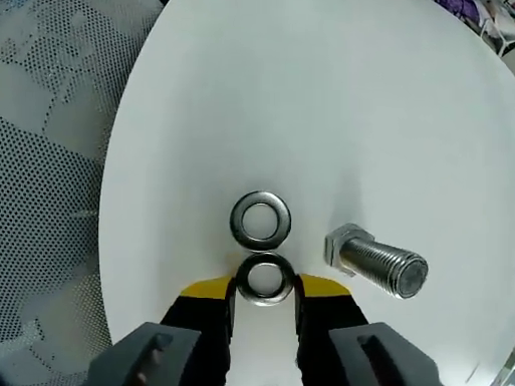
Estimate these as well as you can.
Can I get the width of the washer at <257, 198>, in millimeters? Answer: 37
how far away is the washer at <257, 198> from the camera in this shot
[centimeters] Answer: 12.9
